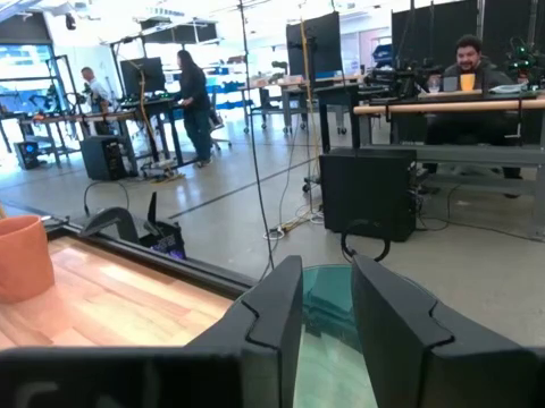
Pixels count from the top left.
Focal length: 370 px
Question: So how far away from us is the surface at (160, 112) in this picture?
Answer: 391.7 cm

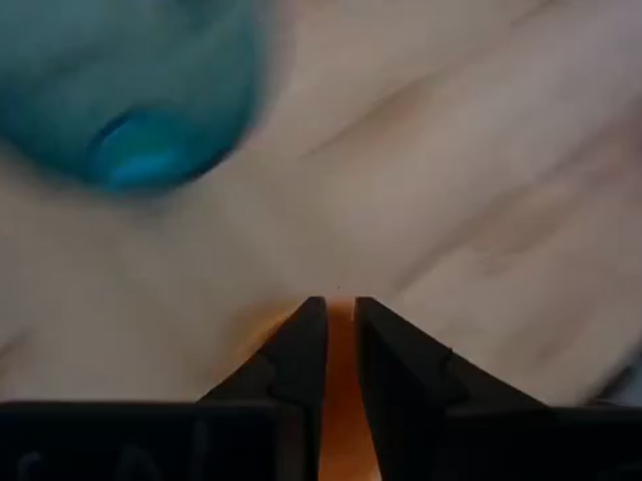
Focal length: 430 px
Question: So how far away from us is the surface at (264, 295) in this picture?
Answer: 28.5 cm

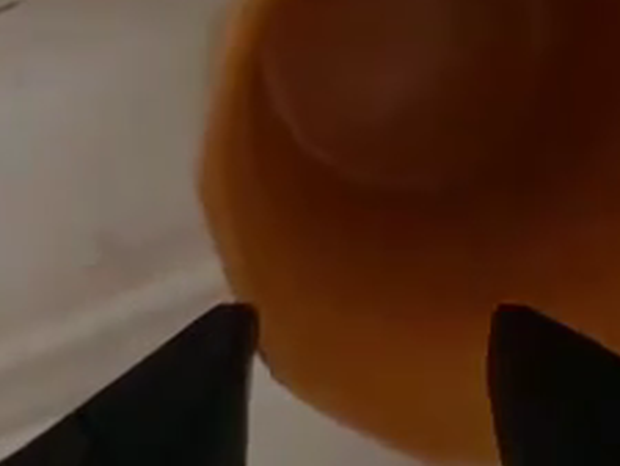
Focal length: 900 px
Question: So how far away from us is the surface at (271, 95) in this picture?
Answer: 19.2 cm

